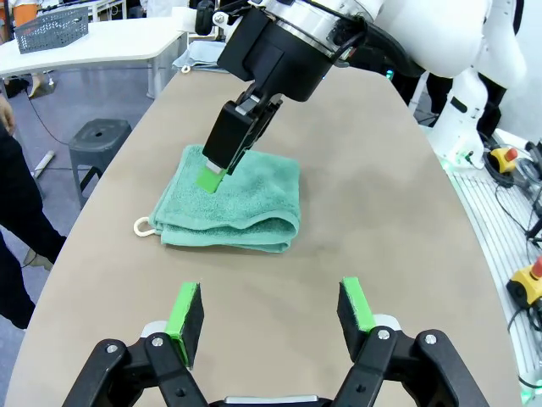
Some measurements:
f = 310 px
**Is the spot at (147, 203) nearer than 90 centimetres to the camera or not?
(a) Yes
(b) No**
a

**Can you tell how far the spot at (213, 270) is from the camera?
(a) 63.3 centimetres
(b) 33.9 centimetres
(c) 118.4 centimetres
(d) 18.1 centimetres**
b

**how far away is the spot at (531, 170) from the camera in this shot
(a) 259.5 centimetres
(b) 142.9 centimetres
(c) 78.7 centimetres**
c

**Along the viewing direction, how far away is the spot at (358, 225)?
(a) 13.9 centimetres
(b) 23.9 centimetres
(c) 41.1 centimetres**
c

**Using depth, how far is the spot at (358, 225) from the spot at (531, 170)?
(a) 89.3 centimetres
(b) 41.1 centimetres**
a

